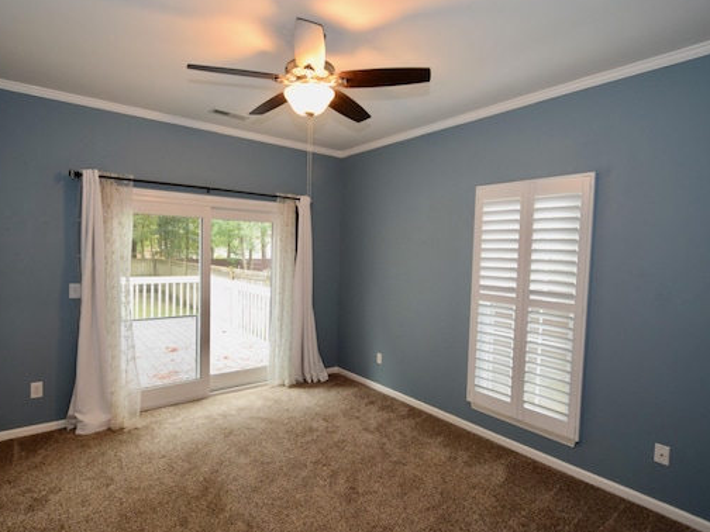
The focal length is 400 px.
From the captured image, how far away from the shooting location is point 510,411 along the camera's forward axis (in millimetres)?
3233

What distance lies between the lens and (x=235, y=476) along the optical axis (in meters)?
2.64

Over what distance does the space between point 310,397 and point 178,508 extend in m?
1.92

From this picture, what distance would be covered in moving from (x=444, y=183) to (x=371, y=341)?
1.88m

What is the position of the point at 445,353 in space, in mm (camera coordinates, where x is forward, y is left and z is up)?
(3745, -811, -806)

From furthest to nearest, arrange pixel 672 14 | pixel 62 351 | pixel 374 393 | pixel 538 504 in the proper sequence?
1. pixel 374 393
2. pixel 62 351
3. pixel 538 504
4. pixel 672 14

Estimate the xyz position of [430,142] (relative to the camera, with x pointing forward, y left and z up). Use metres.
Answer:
(3.87, -0.69, 1.16)

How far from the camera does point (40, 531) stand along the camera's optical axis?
199 centimetres

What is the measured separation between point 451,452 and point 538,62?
2.79 metres

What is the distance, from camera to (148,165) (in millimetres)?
3456

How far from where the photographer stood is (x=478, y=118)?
350 cm

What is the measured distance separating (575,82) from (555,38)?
685 mm

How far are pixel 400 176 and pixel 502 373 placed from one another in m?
2.09

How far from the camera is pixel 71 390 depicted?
10.3 ft

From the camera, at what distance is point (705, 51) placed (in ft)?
7.99

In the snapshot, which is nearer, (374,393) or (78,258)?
(78,258)

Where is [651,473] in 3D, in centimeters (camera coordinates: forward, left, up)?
(264, -180, -128)

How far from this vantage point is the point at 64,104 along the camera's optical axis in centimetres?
302

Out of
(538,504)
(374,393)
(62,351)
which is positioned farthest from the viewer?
(374,393)

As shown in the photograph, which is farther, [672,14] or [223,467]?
[223,467]

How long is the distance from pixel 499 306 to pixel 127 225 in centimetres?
315

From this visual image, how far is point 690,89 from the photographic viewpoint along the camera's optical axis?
2504 mm

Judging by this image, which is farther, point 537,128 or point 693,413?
point 537,128
